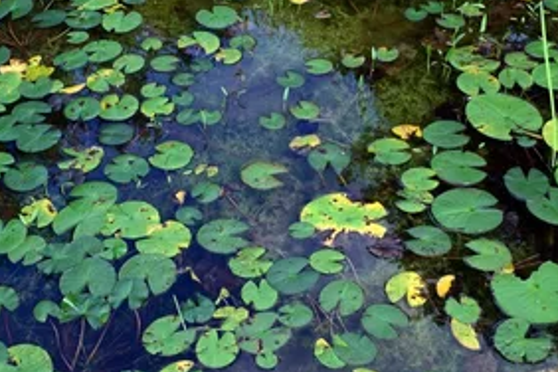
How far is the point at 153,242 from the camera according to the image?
2517mm

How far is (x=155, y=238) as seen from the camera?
8.30ft

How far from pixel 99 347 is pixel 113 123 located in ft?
3.02

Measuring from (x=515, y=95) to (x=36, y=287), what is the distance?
1741 millimetres

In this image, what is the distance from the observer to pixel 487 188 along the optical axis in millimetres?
2716

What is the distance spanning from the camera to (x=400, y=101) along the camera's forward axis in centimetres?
309

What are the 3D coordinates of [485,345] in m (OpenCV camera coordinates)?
(0.55, 0.42, 2.31)

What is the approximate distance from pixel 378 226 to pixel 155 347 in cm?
76

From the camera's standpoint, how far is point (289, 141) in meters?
2.91

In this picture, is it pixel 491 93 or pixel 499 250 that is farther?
pixel 491 93

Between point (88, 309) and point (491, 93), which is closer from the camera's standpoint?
point (88, 309)

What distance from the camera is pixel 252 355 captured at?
2281 mm

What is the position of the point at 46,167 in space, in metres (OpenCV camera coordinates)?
(-0.76, -0.06, 2.84)

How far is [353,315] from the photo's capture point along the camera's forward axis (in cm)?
237

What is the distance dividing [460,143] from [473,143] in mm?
88

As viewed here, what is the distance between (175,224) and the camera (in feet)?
8.42

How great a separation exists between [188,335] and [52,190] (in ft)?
2.54

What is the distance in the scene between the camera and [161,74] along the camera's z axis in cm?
323

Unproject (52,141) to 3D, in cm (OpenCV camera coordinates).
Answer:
(-74, -15, 286)

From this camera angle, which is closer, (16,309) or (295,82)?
(16,309)

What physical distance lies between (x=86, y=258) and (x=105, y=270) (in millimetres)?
82
